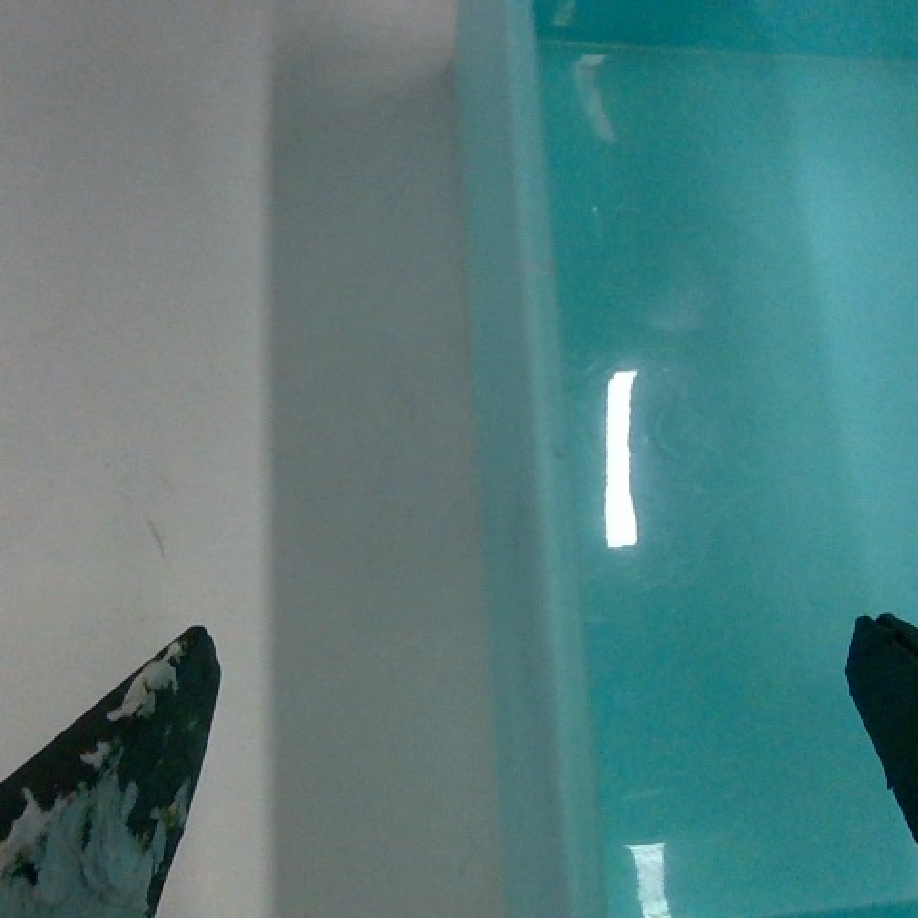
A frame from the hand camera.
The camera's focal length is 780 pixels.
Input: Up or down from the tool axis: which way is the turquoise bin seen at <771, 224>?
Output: up
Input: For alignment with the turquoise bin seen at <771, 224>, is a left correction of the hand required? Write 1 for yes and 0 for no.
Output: 0
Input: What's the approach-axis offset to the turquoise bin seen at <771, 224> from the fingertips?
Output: 14.0 centimeters
